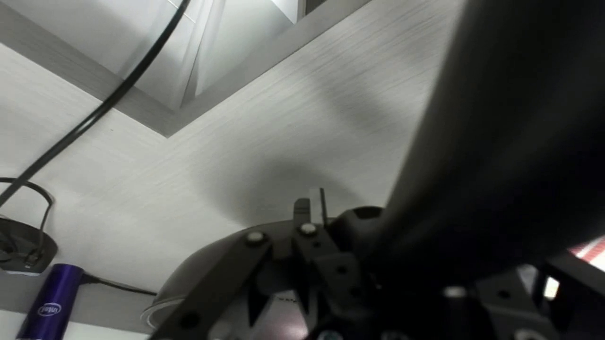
For the spot at 209,106 versus the purple cylinder at 52,302, closer to the camera is the spot at 209,106.
The spot at 275,114 sits 33.0 cm from the camera.
The spot at 249,273 appears at a camera distance of 9.9 cm.
The spot at 326,119 appears at a camera distance of 33.4 cm.
For the spot at 110,119 versus the spot at 167,246, closer to the camera is the spot at 110,119.
